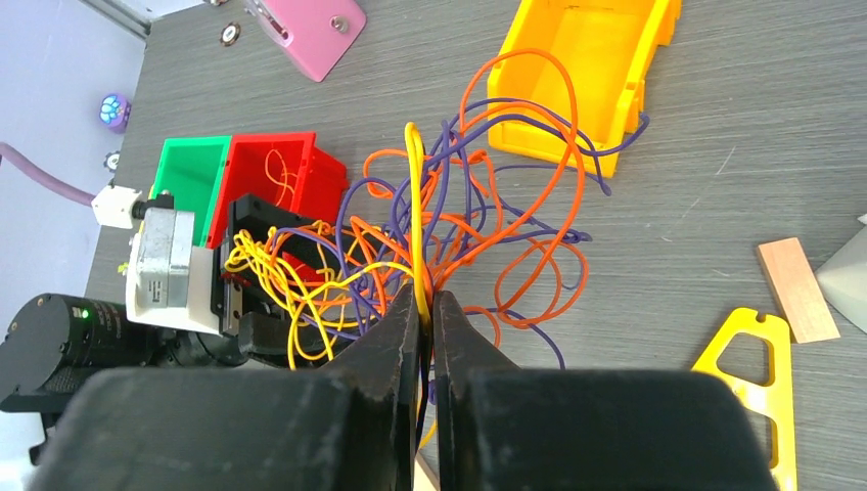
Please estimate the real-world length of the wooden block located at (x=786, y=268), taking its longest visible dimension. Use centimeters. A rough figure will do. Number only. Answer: 7
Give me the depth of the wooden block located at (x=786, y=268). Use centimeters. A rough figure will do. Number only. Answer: 32
